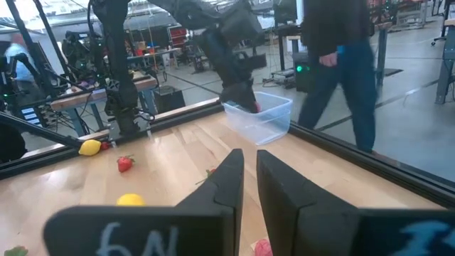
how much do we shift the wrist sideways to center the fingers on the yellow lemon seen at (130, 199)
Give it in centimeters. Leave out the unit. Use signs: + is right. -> -17.6
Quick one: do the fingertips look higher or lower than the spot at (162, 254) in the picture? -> higher
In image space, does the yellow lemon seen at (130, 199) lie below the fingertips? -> yes
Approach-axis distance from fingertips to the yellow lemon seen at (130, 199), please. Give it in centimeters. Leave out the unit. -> 22.1
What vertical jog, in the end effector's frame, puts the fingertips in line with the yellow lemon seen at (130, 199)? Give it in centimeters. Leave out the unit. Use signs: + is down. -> 19.2
